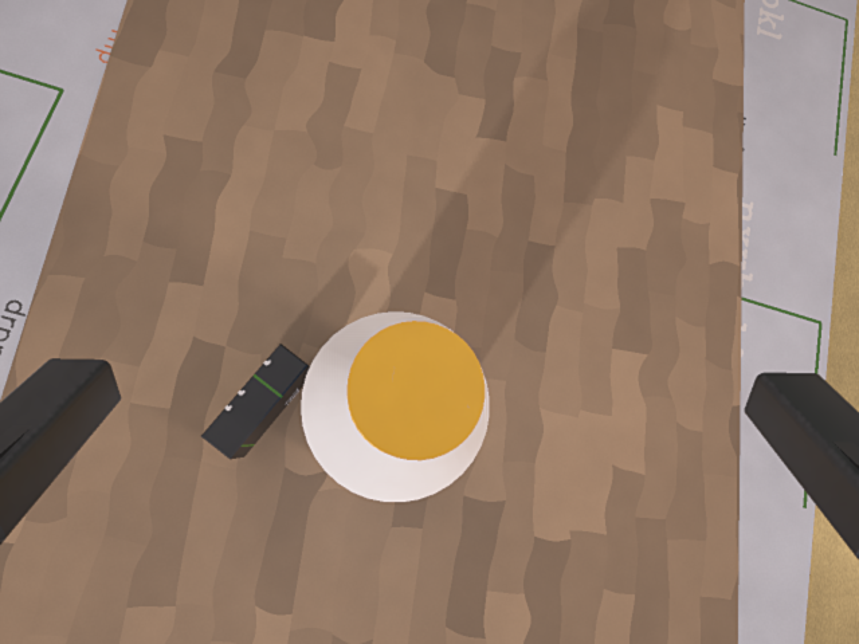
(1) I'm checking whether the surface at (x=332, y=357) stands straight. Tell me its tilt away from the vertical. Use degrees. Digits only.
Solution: 26
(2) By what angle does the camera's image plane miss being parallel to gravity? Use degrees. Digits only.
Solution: 75
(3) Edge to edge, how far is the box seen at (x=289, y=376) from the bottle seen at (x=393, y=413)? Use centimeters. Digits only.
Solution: 1.1
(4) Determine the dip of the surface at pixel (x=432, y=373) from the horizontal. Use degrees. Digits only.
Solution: 0
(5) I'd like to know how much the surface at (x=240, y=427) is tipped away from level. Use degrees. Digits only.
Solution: 0
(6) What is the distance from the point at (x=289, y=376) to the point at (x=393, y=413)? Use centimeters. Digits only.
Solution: 13.4
